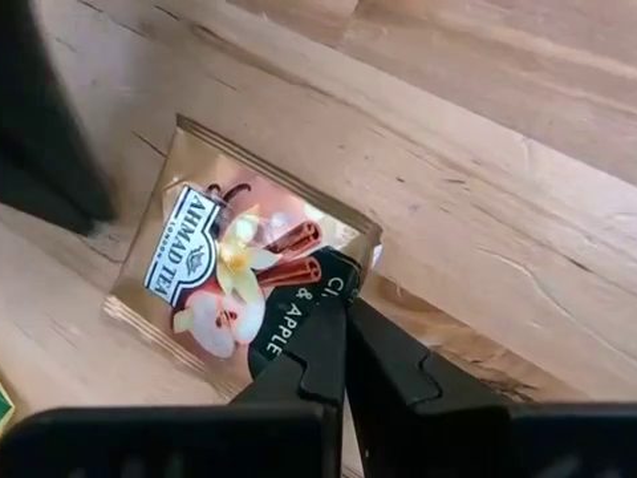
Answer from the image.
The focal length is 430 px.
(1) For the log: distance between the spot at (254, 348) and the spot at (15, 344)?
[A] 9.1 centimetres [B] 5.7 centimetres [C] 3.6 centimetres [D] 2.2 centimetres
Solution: A
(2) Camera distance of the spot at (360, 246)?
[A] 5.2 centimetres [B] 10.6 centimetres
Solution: B
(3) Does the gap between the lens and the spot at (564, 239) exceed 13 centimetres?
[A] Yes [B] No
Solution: B
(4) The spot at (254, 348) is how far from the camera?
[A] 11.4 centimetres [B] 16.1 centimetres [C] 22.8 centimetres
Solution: A
